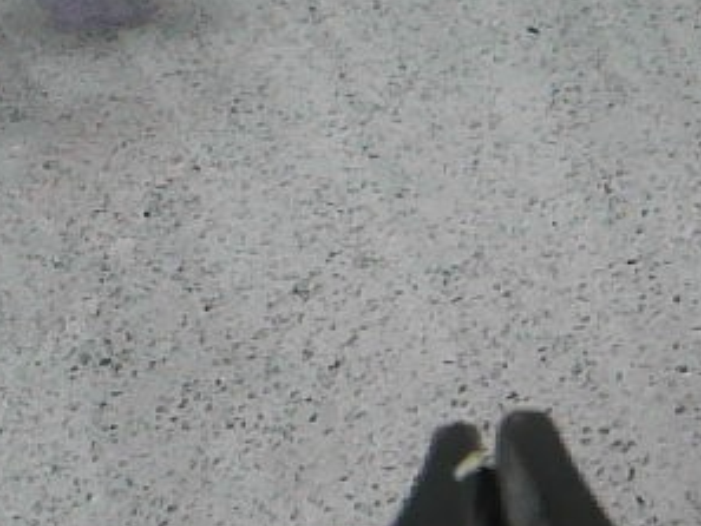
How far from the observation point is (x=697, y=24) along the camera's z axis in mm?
387

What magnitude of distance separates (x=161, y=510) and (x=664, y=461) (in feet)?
0.447

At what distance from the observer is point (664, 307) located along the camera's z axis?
0.310 metres

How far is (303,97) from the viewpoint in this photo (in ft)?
1.440

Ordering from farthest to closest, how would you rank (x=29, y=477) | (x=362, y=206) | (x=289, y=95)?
(x=289, y=95), (x=362, y=206), (x=29, y=477)

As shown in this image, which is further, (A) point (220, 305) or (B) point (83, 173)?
(B) point (83, 173)

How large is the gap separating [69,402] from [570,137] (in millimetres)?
175

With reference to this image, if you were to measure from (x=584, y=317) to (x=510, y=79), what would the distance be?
117 millimetres

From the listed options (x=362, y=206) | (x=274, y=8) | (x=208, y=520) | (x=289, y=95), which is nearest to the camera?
(x=208, y=520)

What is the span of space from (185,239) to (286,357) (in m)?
0.076

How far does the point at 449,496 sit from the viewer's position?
0.096 meters

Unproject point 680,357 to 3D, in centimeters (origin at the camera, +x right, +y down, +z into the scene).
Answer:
(8.6, 2.5, 29.7)

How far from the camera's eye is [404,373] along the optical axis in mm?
328

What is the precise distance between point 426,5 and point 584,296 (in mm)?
175

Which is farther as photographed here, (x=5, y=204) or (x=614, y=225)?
(x=5, y=204)

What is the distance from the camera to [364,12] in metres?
0.464

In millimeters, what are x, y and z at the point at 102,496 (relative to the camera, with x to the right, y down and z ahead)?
(-68, 64, 339)

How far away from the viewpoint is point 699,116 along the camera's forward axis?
1.167ft

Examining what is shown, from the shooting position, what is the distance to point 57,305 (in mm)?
404

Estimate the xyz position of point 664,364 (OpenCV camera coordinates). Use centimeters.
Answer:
(8.2, 2.7, 29.8)

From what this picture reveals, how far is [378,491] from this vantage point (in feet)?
1.001

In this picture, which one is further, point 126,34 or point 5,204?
point 126,34

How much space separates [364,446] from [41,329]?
136 millimetres
